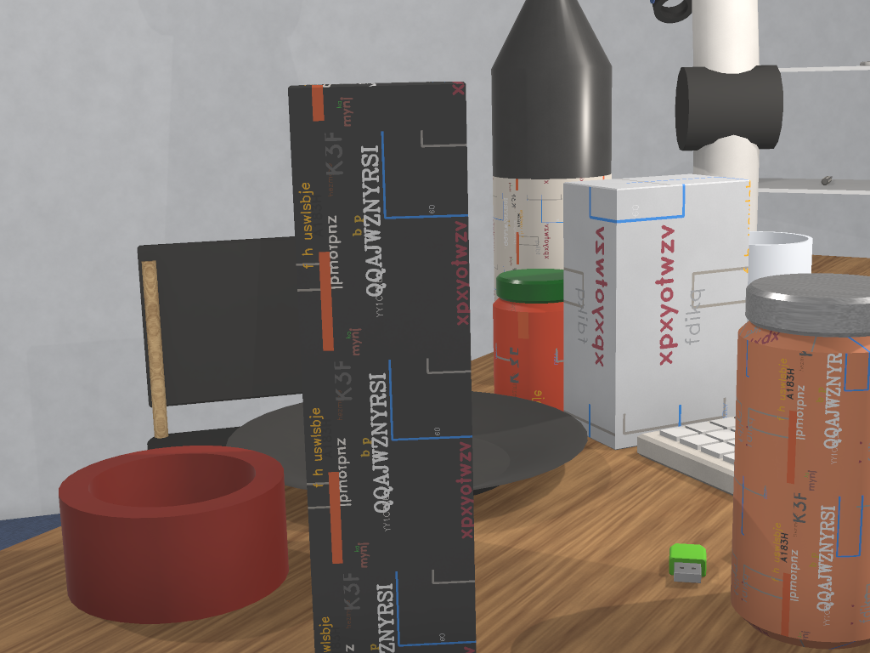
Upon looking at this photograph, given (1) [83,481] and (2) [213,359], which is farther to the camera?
(2) [213,359]

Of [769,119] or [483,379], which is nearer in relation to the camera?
[483,379]

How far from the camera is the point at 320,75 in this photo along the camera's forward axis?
129.92 inches

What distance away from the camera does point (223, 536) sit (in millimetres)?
516

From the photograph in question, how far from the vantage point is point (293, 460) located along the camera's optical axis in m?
0.71

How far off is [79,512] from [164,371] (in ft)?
6.35

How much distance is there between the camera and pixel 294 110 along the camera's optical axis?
1.340ft

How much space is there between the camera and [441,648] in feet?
1.48

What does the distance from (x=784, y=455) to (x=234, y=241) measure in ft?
6.64

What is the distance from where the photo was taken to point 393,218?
0.42 m

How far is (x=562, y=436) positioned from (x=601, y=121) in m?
0.26

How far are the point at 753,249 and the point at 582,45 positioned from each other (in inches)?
7.46

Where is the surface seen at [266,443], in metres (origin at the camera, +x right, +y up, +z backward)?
(-0.102, -0.070, -0.721)

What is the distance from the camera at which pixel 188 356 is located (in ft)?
7.93

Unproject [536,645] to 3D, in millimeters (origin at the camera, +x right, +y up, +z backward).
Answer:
(41, -130, -486)

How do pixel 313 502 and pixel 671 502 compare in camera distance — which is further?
pixel 671 502

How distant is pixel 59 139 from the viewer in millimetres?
3146
